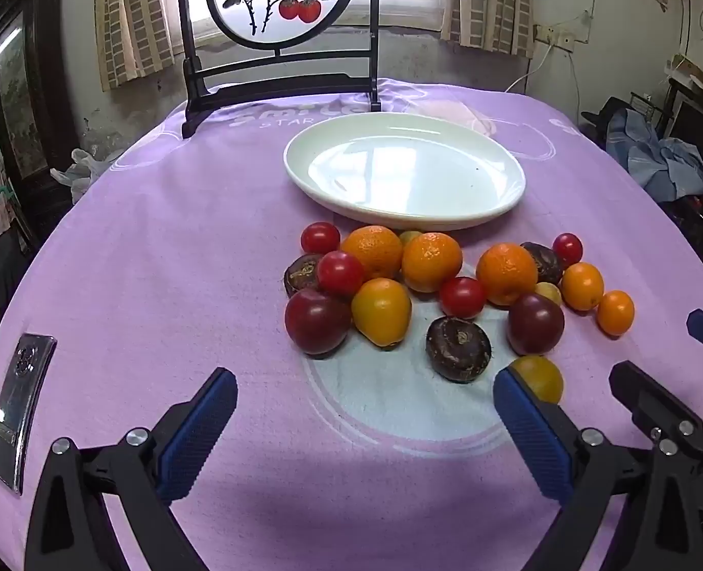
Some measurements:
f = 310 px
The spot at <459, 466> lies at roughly 14.3 centimetres from the camera.
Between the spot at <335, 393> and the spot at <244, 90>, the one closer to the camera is the spot at <335, 393>.
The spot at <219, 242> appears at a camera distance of 26.8 centimetres.
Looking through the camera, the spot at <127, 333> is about 20.4 centimetres away.
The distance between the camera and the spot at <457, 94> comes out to 53.5 centimetres.
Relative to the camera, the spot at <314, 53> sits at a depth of 44.1 centimetres.
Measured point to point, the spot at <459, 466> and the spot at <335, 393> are 8.3 centimetres apart.
